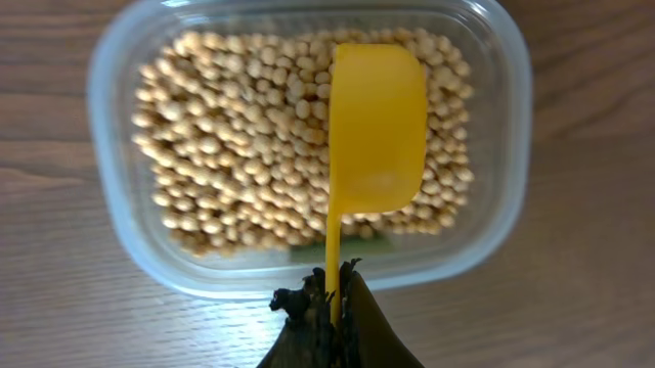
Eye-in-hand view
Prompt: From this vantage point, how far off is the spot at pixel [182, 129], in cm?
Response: I'd estimate 13.0 cm.

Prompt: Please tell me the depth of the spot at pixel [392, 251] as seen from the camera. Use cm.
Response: Depth: 14.8 cm.

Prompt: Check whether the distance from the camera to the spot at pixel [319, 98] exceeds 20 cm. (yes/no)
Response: No.

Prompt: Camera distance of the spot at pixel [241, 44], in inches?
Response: Approximately 5.1 in.

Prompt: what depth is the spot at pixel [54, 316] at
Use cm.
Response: 20.3 cm from the camera.

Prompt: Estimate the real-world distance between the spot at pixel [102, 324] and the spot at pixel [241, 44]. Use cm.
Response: They're about 19.6 cm apart.

